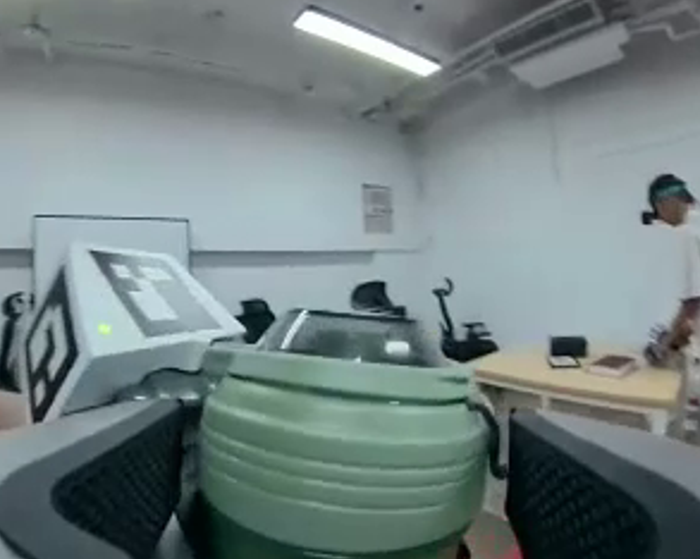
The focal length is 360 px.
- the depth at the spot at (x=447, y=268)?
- Depth: 425.3 cm.
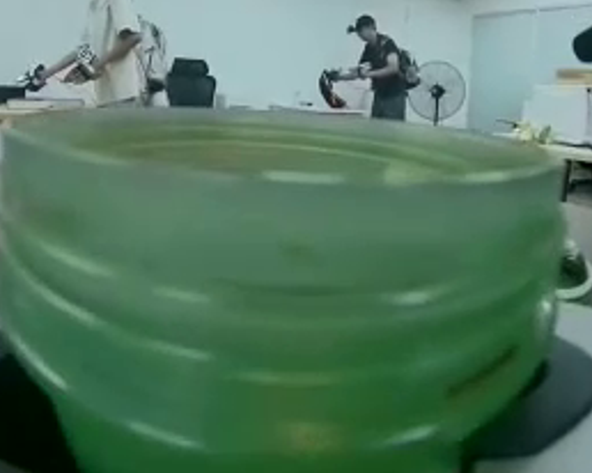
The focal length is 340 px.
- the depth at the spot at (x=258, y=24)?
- Depth: 310.2 cm.
